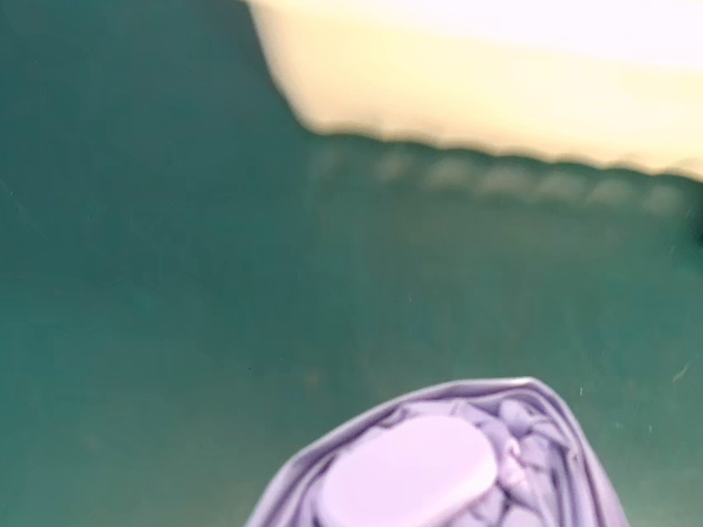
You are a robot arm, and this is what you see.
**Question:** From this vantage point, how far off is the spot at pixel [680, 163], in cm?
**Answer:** 27.5 centimetres

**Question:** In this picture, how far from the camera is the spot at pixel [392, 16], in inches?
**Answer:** 6.2 inches

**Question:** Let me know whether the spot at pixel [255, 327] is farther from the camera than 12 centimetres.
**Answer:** Yes

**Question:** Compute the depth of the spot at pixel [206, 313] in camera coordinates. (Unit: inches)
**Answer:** 11.0 inches

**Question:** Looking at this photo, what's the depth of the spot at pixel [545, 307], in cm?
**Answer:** 28.2 centimetres

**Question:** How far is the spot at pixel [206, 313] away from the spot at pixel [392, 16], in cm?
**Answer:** 16.8 centimetres

